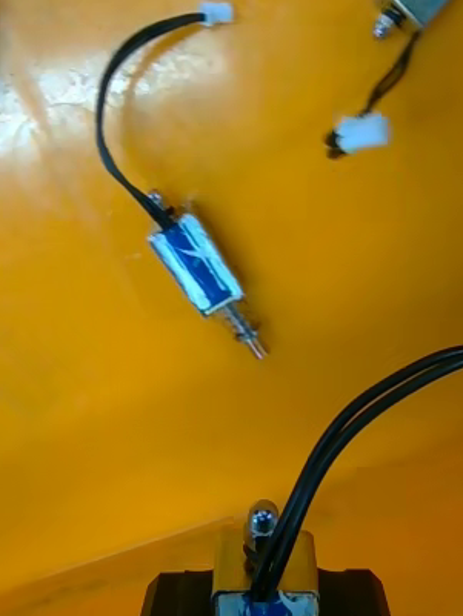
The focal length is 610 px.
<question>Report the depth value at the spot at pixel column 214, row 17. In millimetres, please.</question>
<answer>162 mm</answer>
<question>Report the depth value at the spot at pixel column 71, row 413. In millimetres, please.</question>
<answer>207 mm</answer>
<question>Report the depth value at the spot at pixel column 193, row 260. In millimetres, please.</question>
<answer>173 mm</answer>
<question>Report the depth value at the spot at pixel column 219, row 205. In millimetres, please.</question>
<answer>182 mm</answer>
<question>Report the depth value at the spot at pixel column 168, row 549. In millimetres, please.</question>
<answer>218 mm</answer>
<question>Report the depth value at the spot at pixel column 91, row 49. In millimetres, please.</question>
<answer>168 mm</answer>
